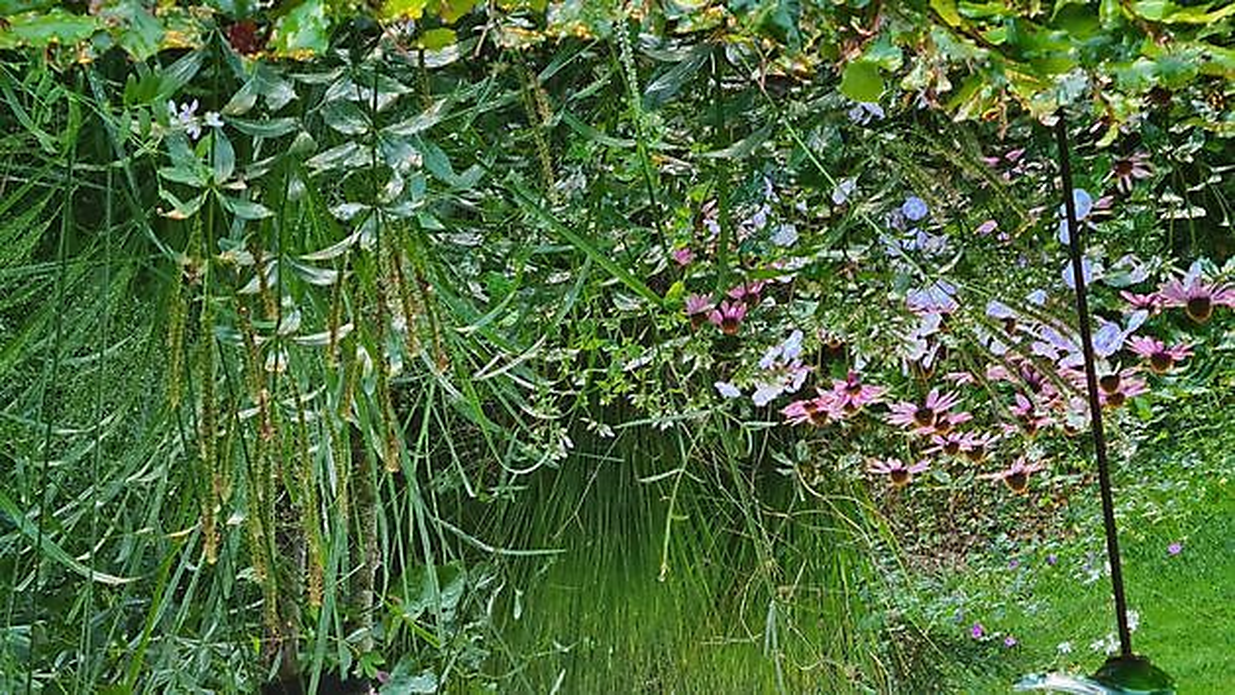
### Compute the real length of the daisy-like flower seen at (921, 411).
9 centimetres

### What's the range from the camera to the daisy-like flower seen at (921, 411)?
301 centimetres

